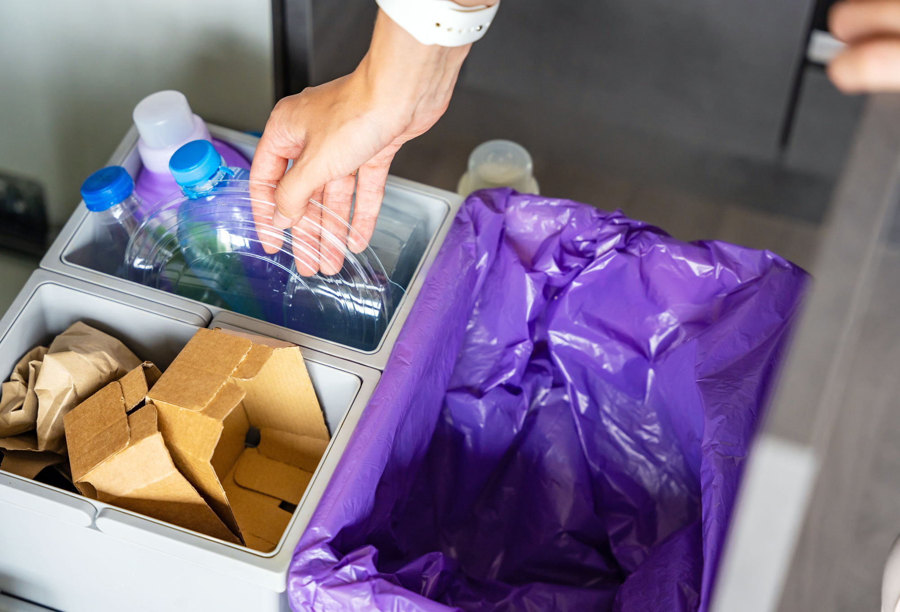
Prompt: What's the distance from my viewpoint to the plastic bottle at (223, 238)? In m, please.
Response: 0.791 m

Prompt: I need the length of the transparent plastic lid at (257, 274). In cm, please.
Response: 16.8 cm

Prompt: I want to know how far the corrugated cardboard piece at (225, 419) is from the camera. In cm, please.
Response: 77.3 cm

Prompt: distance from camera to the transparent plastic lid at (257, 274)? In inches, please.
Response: 31.3 in

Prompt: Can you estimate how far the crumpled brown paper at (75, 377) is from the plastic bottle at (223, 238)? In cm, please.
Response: 12.8 cm

